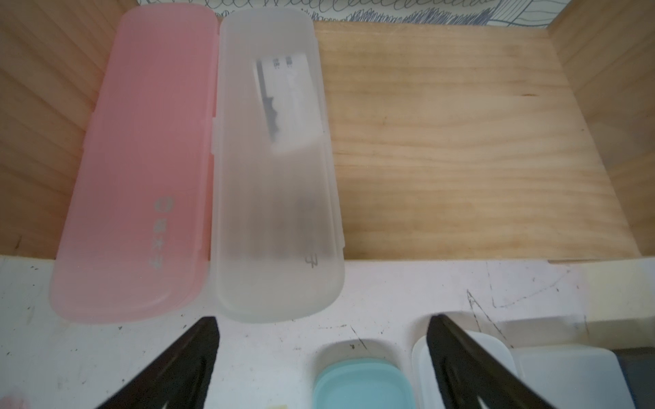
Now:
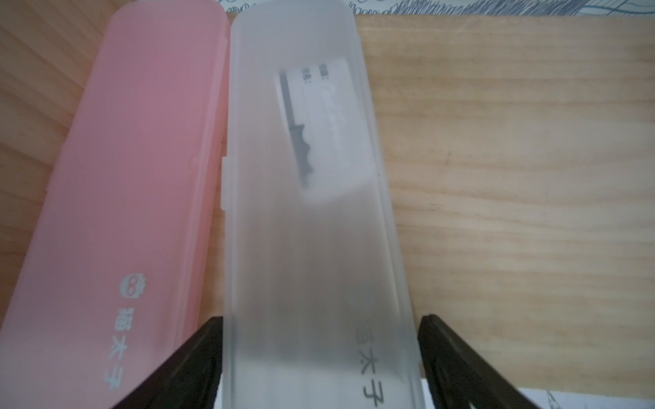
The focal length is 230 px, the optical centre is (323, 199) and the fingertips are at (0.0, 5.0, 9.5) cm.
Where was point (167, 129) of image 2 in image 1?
[177, 101]
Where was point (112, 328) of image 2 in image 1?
[151, 232]
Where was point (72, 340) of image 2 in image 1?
[121, 243]
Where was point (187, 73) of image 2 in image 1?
[189, 61]
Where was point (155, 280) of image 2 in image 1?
[180, 200]
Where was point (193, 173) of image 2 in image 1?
[201, 131]
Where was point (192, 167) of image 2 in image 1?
[200, 126]
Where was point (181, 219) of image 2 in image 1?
[195, 160]
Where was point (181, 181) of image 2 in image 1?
[192, 136]
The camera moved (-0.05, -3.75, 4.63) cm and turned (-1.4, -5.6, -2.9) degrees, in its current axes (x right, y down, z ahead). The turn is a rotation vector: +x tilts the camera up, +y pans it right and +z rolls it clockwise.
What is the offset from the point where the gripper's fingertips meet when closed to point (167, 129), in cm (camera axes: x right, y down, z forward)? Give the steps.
Same point in image 1: (177, 101)
Lens distortion: small
Corrected for the turn = (177, 101) rotated by (1.4, 5.6, 2.9) degrees = (210, 93)
Disparity in x = 210 - 167 = 43 px
Pixels from centre = 210 - 323 = -113 px
Depth = (focal length · move right - pixels from centre · move ahead) / disparity = (230 · (-0.05) - (-113) · 4.63) / 43 = (-11.5 - (-523.19)) / 43 = 511.69 / 43 = 11.9 cm
Right of the camera ≈ -8.1 cm
Down from the camera ≈ -3.4 cm
From the fingertips = (right, down, depth) - fingertips = (-8.1, -3.4, 11.9) - (0.0, 5.0, 9.5) = (-8.1, -8.4, 2.4) cm
Is that point where the fingertips would close? no
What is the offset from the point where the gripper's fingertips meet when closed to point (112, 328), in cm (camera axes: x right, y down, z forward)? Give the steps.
Same point in image 1: (151, 232)
Lens distortion: small
Corrected for the turn = (151, 232) rotated by (1.4, 5.6, 2.9) degrees = (183, 217)
Disparity in y = 217 - 328 = -111 px
Pixels from centre = 217 - 199 = 18 px
Depth = (focal length · move down - pixels from centre · move ahead) / disparity = (230 · (-3.75) - 18 · 4.63) / (-111) = (-862.5 - 83.34) / (-111) = -945.84 / (-111) = 8.5 cm
Right of the camera ≈ -7.8 cm
Down from the camera ≈ 4.5 cm
From the fingertips = (right, down, depth) - fingertips = (-7.8, 4.5, 8.5) - (0.0, 5.0, 9.5) = (-7.8, -0.5, -1.0) cm
Is that point where the fingertips would close? no
